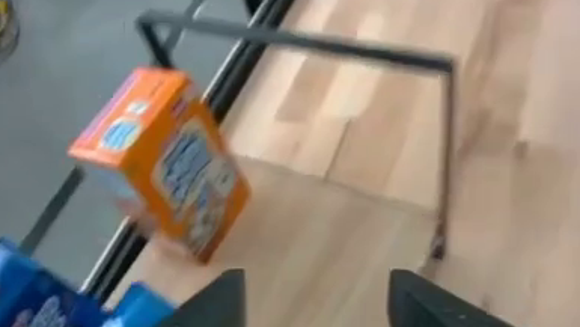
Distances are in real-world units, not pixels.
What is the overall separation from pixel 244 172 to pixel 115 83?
72.20 inches

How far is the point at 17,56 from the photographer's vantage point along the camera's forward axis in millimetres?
2389

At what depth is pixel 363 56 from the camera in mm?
243

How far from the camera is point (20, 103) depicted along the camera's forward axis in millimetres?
2137

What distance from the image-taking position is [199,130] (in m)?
0.31

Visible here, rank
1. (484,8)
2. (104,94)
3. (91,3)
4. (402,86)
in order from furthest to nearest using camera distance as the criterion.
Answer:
(91,3) → (104,94) → (484,8) → (402,86)

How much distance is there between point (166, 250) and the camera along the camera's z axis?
35.6 cm

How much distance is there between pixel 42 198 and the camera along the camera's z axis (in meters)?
1.73

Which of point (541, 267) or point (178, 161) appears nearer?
point (178, 161)

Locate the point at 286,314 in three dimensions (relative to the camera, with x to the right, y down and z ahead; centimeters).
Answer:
(-0.2, 9.8, 31.1)

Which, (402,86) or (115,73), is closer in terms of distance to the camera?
(402,86)

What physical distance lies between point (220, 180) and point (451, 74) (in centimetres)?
17.1

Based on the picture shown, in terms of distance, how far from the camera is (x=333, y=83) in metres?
0.50

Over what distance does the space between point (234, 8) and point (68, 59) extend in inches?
31.68

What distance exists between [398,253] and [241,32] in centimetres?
16.9

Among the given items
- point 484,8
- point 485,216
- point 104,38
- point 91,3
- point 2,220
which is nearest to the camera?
point 485,216

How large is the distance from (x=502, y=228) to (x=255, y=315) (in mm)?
192

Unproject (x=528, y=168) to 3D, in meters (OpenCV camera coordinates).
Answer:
(0.185, 0.004, 0.387)

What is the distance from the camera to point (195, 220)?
0.32m

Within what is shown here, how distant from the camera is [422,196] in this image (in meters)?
0.39

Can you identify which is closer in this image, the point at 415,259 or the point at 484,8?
the point at 415,259

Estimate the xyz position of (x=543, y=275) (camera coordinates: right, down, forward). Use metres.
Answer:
(0.172, 0.076, 0.332)
